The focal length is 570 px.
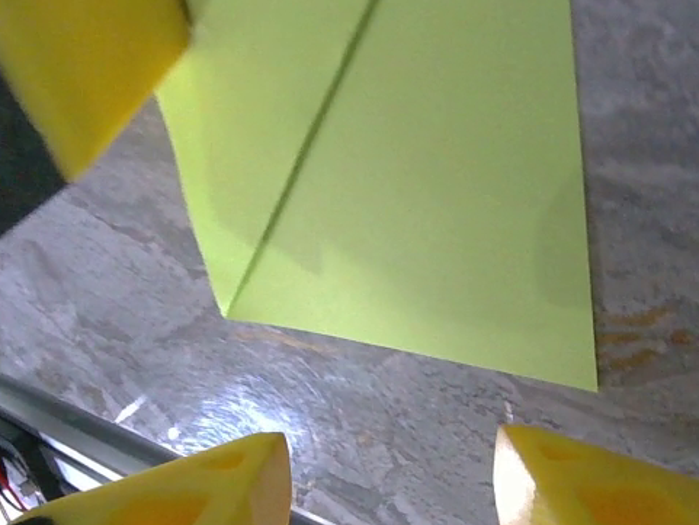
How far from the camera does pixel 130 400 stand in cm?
23.2

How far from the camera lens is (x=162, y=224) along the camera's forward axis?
0.16m

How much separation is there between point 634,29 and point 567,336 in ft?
0.16

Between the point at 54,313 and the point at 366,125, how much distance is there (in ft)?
0.64

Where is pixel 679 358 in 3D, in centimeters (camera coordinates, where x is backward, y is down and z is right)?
(-8.2, 1.4, 5.0)

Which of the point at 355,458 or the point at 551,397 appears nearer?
the point at 551,397

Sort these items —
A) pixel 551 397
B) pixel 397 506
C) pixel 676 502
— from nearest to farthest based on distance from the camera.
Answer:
pixel 676 502, pixel 551 397, pixel 397 506

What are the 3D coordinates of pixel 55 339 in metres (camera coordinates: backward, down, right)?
(-0.256, 0.033, -0.127)

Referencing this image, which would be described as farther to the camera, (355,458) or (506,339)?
(355,458)

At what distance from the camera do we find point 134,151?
0.493ft

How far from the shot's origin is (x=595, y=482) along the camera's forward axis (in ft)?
0.23

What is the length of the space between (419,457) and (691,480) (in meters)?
0.07

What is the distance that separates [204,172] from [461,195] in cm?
6.8

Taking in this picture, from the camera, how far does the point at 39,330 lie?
26.3cm

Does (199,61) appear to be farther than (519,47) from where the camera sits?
Yes

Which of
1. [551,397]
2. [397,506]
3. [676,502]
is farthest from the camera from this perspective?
[397,506]

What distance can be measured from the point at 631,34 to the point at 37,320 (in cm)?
26.5

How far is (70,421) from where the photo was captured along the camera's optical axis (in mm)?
319

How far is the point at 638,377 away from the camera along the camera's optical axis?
0.288 ft

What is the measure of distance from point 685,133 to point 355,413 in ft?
0.32

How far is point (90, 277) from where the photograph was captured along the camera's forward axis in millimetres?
203

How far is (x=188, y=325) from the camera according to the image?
17.4 centimetres

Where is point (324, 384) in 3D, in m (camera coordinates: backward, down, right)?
(-0.143, 0.030, -0.006)
